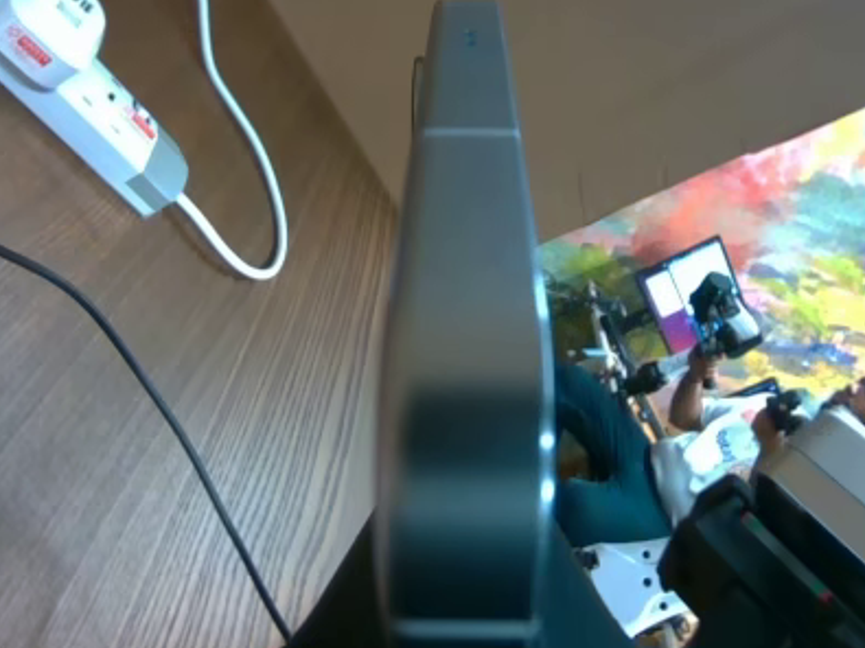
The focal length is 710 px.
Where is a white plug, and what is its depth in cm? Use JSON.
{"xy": [44, 27], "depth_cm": 36.8}
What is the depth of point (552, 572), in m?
0.065
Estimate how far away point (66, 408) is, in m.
0.361
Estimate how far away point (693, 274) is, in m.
2.664
